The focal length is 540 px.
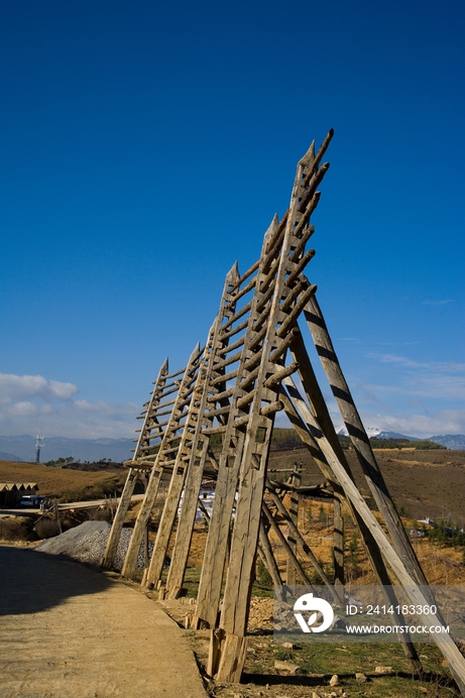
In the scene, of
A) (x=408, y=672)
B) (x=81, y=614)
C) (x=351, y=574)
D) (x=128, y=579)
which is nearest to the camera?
(x=408, y=672)

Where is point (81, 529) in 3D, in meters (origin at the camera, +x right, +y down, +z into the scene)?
(-4.21, 5.01, 15.08)

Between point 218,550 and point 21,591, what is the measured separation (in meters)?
3.59

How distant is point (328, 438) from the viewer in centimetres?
566

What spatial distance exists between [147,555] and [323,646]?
6517 mm

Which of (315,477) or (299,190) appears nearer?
(299,190)

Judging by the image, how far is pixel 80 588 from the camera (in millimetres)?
8840

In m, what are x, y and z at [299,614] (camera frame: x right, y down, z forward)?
(0.94, 3.74, 7.62)

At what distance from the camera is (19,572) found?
10.1 m

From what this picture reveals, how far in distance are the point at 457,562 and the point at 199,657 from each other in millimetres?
11302

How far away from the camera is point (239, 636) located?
15.7 ft

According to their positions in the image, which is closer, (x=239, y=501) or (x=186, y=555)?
(x=239, y=501)

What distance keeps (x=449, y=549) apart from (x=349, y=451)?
36.4 metres

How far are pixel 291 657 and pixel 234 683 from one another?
4.77 feet

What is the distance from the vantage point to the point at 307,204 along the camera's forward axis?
5.88 meters

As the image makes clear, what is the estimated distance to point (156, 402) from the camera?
43.3ft

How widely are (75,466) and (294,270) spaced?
6108 cm

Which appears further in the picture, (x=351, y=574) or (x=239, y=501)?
(x=351, y=574)

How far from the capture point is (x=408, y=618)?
314 inches

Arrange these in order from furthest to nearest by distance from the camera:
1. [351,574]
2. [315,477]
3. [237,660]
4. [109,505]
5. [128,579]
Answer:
[315,477] → [109,505] → [351,574] → [128,579] → [237,660]

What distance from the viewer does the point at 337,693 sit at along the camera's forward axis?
4.61 m

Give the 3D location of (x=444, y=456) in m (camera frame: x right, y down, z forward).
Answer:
(23.85, 12.10, 61.07)

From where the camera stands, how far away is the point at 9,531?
19707 millimetres
